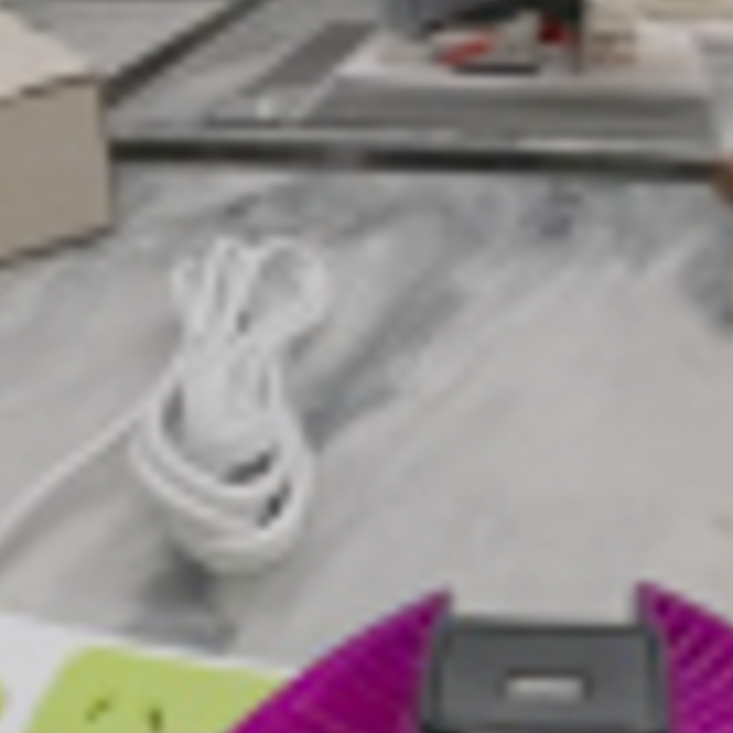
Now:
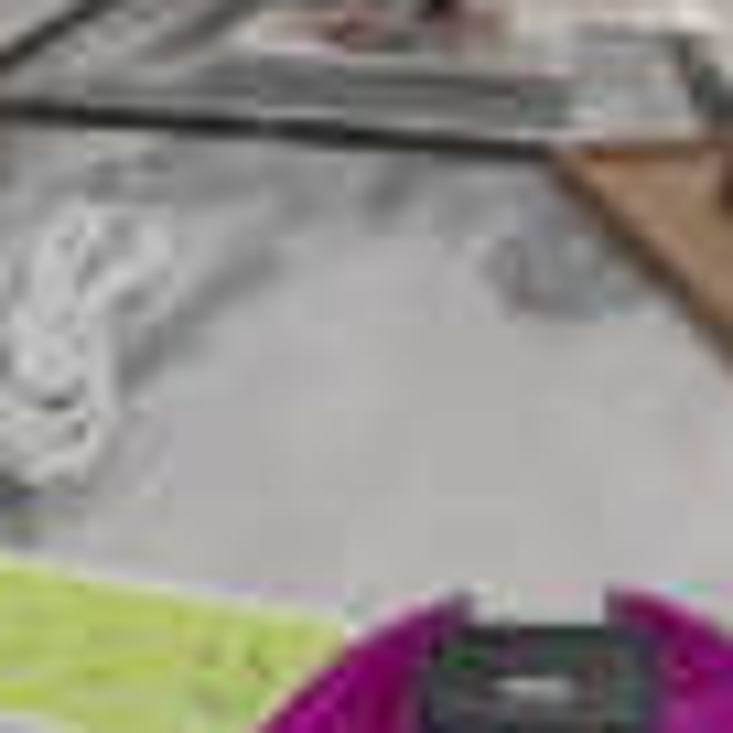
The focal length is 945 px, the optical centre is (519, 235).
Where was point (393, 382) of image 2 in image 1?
[619, 419]
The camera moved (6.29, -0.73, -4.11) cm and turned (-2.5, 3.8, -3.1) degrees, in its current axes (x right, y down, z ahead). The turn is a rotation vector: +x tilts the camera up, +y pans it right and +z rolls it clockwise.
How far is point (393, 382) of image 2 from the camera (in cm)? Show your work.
Match in image 1: (619, 419)
Lens distortion: small
With the camera's turn undone = (619, 419) rotated by (2.5, -3.8, 3.1) degrees = (547, 379)
Disparity in x = 547 - 393 = 154 px
Pixels from centre = 547 - 519 = 28 px
Depth = (focal length * move right - pixels from centre * move ahead) / disparity = (945 * 6.29 - 28 * (-4.11)) / 154 = (5944.05 - (-115.08)) / 154 = 6059.13 / 154 = 39.3 cm
